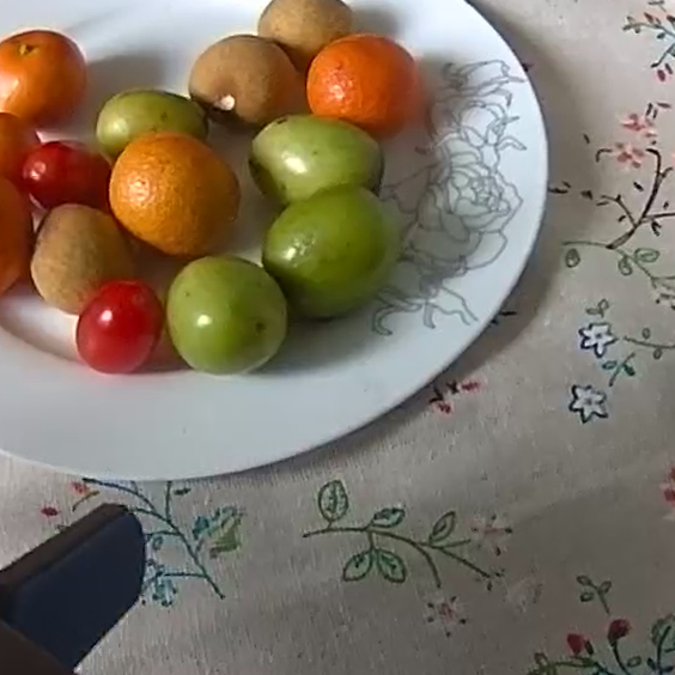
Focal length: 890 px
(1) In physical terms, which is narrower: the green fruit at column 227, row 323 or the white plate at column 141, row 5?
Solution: green fruit
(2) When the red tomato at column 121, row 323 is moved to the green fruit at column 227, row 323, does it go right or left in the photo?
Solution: right
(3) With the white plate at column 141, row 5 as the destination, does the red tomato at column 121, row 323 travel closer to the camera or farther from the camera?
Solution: farther
